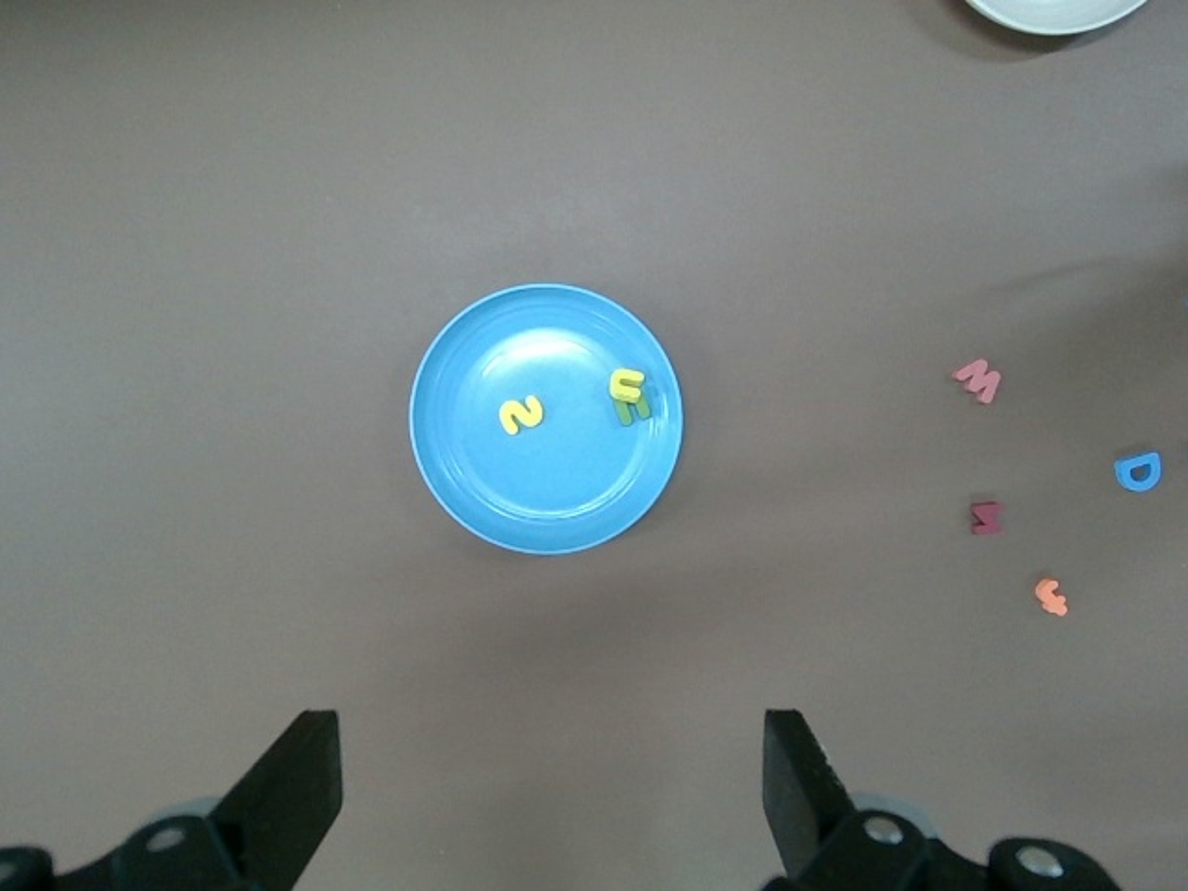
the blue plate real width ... 19.7 cm
